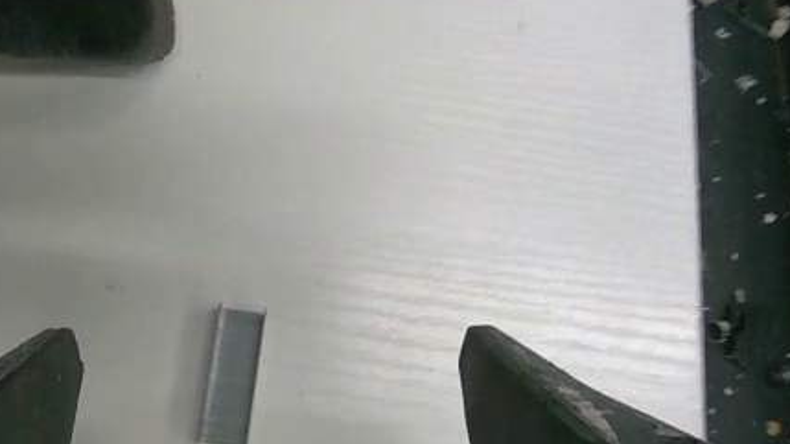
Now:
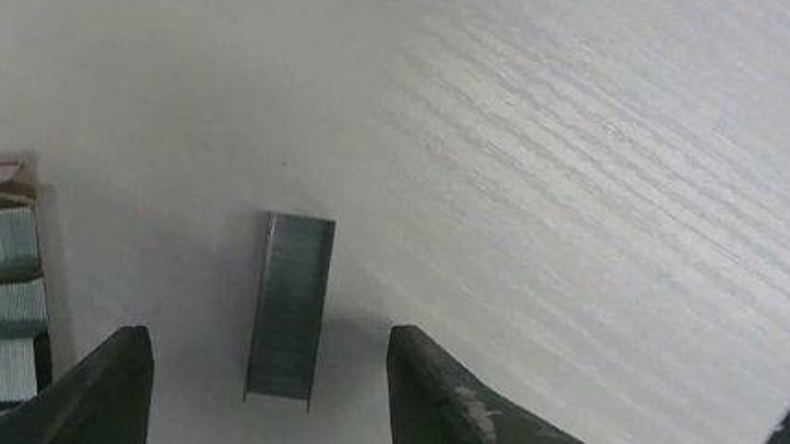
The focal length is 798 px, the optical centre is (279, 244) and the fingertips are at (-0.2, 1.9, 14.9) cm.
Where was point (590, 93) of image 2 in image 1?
[466, 257]
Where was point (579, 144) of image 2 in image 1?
[477, 291]
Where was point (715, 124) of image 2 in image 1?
[551, 240]
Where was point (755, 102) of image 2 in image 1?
[562, 215]
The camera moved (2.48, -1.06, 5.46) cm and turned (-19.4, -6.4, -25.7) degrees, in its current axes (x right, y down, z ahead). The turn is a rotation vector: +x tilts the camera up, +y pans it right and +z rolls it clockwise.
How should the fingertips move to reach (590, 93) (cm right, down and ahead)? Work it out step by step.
In image 1: (466, 257)
Lens distortion: small, but the point shifts too little to triangulate reliably
Depth by eye ≈ 14.9 cm
Right of the camera = (x - centre x) × depth / focal length = (590 - 279) × 14.9 / 798 = 5.8 cm
Down from the camera = (y - centre y) × depth / focal length = (93 - 244) × 14.9 / 798 = -2.8 cm
From the fingertips = (right, down, depth) - fingertips = (5.8, -2.8, 14.9) - (-0.2, 1.9, 14.9) = (6.0, -4.7, 0.0) cm
Between the fingers? no
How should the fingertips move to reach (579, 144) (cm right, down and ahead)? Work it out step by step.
In image 1: (477, 291)
Lens distortion: small
Corrected for the turn = (477, 291) rotated by (19.4, 6.4, 25.7) degrees = (596, 130)
Disparity in x = 596 - 579 = 17 px
Pixels from centre = 596 - 279 = 317 px
Depth = (focal length × move right - pixels from centre × move ahead) / disparity = (798 × 2.48 - 317 × 5.46) / 17 = (1979.04 - 1730.82) / 17 = 248.22 / 17 = 14.6 cm
Right of the camera = (x - centre x) × depth / focal length = (579 - 279) × 14.6 / 798 = 5.5 cm
Down from the camera = (y - centre y) × depth / focal length = (144 - 244) × 14.6 / 798 = -1.8 cm
From the fingertips = (right, down, depth) - fingertips = (5.5, -1.8, 14.6) - (-0.2, 1.9, 14.9) = (5.7, -3.7, -0.3) cm
Between the fingers? no
